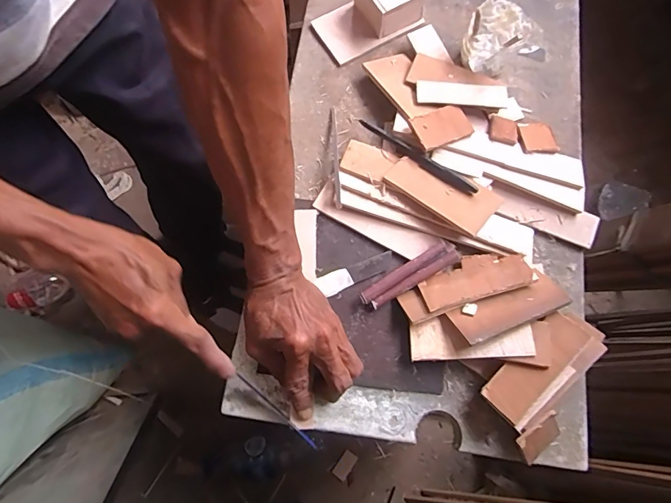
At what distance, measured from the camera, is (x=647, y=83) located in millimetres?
1215

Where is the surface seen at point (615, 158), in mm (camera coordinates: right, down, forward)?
(762, -253, 1173)

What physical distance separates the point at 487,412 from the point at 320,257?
0.222 meters

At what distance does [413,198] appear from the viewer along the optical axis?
449 millimetres

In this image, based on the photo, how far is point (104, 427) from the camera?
84.1 centimetres

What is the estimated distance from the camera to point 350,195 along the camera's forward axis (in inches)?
17.78

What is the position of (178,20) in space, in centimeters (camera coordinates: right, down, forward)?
(-9.2, -13.5, 25.2)

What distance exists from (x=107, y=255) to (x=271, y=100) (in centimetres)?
17.6

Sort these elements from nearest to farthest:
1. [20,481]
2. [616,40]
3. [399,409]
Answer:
[399,409] → [20,481] → [616,40]

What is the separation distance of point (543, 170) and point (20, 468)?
97.6cm

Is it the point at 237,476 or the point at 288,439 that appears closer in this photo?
the point at 288,439

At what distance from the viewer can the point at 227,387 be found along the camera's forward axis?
41.6 centimetres

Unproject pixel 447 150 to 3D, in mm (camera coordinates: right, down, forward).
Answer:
(121, -109, 466)

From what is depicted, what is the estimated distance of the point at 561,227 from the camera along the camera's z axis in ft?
1.506

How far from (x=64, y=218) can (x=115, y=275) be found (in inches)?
2.15

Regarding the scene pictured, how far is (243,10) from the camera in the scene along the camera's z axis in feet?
0.817

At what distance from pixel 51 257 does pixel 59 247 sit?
0.039ft

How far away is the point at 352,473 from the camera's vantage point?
0.900m

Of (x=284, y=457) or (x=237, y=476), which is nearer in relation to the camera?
(x=284, y=457)

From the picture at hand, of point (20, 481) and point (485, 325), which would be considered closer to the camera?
point (485, 325)

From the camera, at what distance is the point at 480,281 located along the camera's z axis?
1.391ft

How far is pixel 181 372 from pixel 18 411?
29.2cm

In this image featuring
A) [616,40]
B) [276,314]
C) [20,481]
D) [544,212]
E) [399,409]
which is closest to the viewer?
[276,314]
